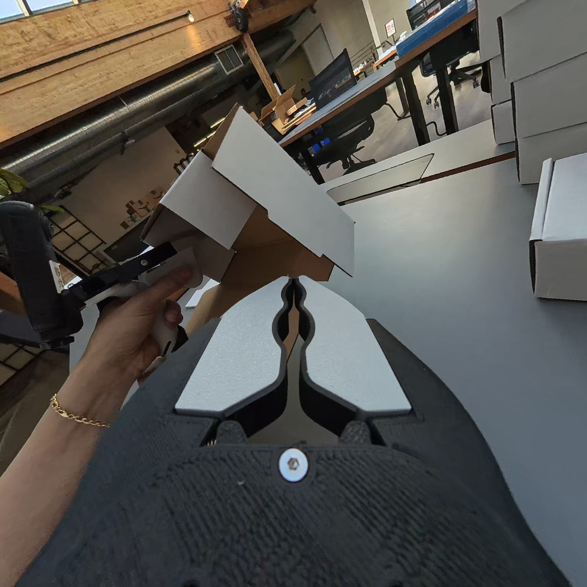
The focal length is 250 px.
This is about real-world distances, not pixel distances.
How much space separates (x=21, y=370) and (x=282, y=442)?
24.174 ft

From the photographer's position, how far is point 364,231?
1.285ft

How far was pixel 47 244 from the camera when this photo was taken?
22.2 cm

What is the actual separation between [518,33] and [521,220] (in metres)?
0.148

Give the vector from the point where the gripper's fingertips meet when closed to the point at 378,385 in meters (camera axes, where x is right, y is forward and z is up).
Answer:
(0.024, -0.075, -0.034)

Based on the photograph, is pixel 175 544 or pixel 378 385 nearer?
pixel 175 544

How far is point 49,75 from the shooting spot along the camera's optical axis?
157.34 inches

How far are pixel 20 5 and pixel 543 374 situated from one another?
22.941ft

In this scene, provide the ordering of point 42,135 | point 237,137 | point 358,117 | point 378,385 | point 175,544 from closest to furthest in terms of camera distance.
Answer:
point 175,544 < point 378,385 < point 237,137 < point 358,117 < point 42,135

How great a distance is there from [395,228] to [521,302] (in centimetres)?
19.3

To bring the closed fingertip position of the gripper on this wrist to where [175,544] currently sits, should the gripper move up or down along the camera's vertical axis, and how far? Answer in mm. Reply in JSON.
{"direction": "down", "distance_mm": 49}

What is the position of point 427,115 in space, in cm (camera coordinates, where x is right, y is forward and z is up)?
(165.0, 302.5, 218.7)

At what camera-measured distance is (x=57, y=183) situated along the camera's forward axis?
193.88 inches

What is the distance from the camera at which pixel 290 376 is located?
0.255 metres

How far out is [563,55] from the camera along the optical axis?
188 mm

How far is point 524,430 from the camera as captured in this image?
0.137 metres

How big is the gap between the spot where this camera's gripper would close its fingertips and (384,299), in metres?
0.155

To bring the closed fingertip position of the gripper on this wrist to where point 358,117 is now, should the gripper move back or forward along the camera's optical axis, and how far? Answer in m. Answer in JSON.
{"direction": "forward", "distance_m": 1.484}

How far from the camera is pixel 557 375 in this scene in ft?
0.478

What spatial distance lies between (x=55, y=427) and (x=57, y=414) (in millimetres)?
11

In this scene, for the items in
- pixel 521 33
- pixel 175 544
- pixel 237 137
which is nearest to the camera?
pixel 175 544

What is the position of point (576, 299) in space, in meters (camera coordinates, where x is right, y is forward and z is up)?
(0.191, 0.166, -0.004)

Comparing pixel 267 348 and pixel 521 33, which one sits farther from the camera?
pixel 521 33

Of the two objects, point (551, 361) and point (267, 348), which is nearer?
point (267, 348)

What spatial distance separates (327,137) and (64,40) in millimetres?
5382

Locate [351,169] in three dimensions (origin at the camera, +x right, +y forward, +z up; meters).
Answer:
(0.576, 2.451, 1.234)

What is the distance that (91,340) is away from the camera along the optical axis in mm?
235
